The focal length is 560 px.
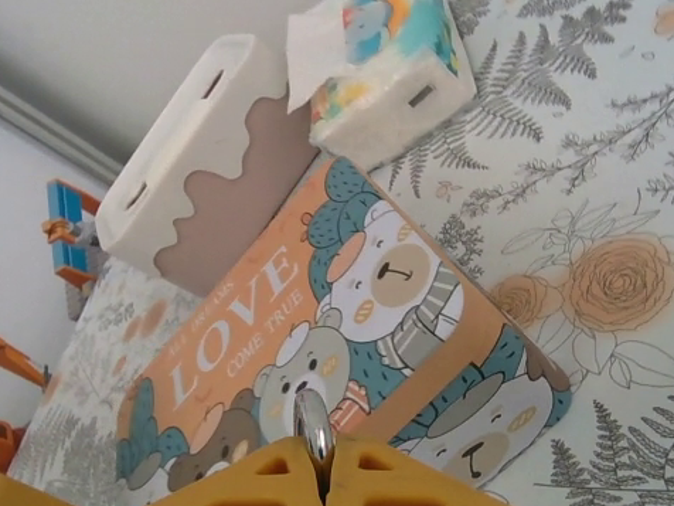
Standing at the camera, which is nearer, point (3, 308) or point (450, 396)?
point (450, 396)

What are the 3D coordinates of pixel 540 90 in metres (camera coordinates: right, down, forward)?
(0.104, -0.083, 0.289)

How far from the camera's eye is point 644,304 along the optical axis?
19.5 centimetres

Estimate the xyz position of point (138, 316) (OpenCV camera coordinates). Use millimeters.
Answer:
(-195, 62, 540)

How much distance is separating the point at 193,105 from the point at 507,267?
30.3 centimetres

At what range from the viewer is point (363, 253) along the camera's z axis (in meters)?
0.199

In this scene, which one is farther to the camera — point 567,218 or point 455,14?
point 455,14

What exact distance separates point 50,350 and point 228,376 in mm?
610

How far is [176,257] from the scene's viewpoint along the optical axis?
404 mm

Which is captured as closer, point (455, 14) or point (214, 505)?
point (214, 505)

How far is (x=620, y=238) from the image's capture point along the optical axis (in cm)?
21.4

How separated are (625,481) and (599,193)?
0.114 m

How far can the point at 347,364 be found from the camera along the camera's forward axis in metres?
0.175

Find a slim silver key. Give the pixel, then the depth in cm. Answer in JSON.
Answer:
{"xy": [315, 425], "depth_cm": 8.8}

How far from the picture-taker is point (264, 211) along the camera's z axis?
0.424 m

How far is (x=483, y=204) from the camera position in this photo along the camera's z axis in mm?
276

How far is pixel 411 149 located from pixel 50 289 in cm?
60.0

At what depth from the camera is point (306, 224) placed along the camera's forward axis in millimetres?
239
